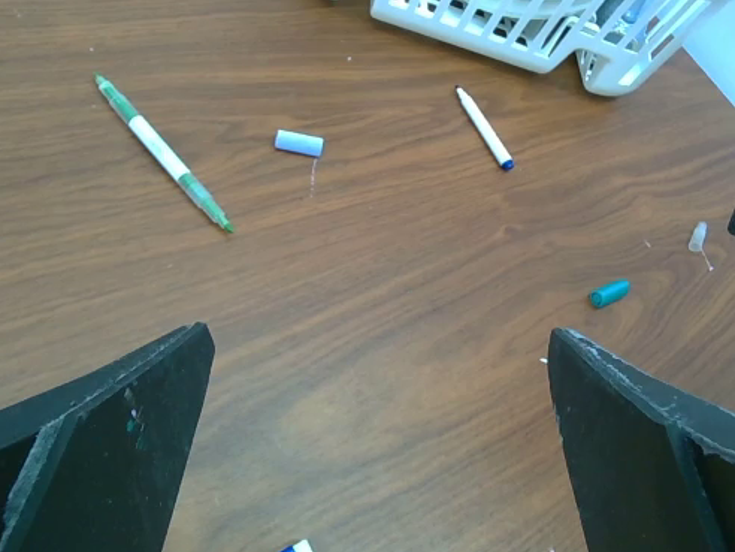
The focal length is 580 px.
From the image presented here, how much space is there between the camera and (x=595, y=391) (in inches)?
4.26

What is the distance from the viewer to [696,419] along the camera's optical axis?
8.3cm

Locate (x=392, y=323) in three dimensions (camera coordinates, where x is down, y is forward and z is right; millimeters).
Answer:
(28, 347, 15)

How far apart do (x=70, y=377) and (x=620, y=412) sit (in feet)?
0.850

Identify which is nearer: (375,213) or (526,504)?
(526,504)

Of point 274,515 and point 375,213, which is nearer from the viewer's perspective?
point 274,515

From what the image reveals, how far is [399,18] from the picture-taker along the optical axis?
0.465m

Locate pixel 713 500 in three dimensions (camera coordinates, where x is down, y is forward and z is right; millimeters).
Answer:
(28, 71, 43)

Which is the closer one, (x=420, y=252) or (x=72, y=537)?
(x=72, y=537)

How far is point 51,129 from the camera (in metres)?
0.341

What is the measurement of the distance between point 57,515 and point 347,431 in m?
0.232

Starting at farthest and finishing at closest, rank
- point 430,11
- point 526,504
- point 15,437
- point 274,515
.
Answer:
point 430,11, point 526,504, point 274,515, point 15,437

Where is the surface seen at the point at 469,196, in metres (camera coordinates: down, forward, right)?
(-0.058, 0.417, 0.075)

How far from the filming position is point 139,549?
10.9 cm

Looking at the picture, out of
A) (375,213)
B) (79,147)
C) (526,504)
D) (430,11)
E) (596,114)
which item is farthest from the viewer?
(596,114)

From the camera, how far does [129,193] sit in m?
0.336

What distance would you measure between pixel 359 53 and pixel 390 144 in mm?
93

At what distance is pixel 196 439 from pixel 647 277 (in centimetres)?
34.2

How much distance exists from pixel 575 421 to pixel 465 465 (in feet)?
0.696

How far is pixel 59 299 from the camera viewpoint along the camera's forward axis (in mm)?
296

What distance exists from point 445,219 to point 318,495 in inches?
7.82

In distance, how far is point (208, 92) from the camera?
389 millimetres

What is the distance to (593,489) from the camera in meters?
0.109
